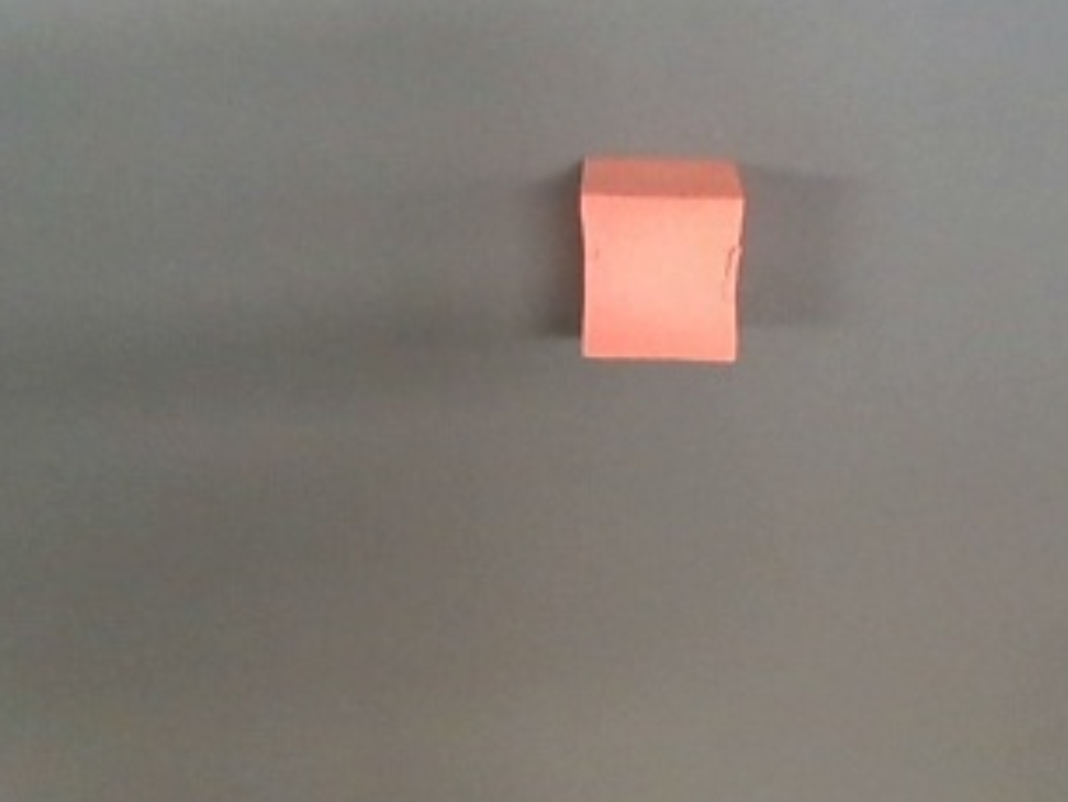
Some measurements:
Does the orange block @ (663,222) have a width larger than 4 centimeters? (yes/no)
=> yes
